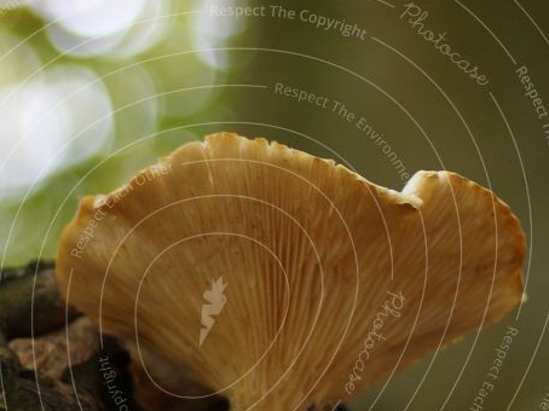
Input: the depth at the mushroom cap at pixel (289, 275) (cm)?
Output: Approx. 21.0 cm
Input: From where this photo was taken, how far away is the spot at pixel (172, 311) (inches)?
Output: Approx. 8.6 in
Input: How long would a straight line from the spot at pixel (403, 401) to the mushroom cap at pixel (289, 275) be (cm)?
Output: Approx. 8.9 cm
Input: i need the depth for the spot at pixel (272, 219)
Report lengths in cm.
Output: Approx. 20.1 cm
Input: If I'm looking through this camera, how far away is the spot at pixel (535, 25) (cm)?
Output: Approx. 29.0 cm
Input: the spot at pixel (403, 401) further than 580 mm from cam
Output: No
